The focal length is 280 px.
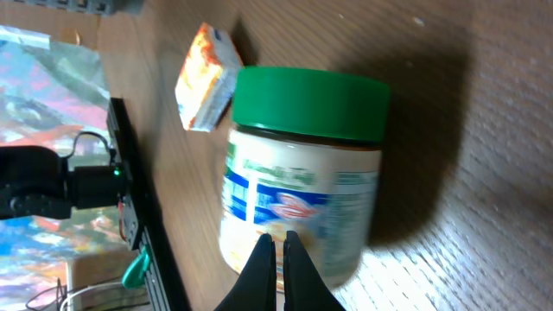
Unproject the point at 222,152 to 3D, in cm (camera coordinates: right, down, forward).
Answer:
(-4.6, -0.2, 24.9)

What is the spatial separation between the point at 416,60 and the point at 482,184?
5.7cm

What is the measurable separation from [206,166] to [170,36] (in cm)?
18.4

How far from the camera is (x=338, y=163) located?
10.1 cm

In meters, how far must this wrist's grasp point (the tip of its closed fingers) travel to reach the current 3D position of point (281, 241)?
0.011

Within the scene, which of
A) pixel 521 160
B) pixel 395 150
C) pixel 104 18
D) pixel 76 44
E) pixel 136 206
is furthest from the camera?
pixel 76 44

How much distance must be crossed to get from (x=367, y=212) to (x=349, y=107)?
45mm

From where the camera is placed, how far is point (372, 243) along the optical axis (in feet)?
0.452

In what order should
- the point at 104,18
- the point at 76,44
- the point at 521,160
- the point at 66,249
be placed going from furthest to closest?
the point at 66,249 → the point at 76,44 → the point at 104,18 → the point at 521,160

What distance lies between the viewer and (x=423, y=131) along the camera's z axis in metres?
0.120

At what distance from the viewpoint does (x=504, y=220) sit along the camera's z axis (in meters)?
0.099

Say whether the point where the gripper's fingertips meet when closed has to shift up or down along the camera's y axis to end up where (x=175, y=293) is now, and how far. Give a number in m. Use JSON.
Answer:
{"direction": "down", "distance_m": 0.123}

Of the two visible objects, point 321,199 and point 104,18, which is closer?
point 321,199

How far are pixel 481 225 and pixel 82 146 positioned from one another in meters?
1.158

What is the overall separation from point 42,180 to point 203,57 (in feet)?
0.961

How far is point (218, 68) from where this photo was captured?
0.655 feet

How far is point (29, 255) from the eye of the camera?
1177 millimetres

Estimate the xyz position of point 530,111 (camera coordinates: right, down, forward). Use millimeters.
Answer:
(87, -15, 93)

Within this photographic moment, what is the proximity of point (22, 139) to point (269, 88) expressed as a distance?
109.2 centimetres

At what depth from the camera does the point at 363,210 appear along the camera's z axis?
112 mm

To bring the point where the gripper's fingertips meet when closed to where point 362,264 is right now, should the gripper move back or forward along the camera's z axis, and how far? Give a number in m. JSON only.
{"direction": "forward", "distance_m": 0.048}

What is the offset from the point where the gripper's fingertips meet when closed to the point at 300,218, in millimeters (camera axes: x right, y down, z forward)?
(10, -11, 8)

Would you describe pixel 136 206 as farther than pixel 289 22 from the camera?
Yes

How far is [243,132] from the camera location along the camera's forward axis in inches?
4.35

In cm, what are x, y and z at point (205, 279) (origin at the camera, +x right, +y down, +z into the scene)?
(-6.8, 12.3, 27.5)

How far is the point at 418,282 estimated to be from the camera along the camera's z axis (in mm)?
121
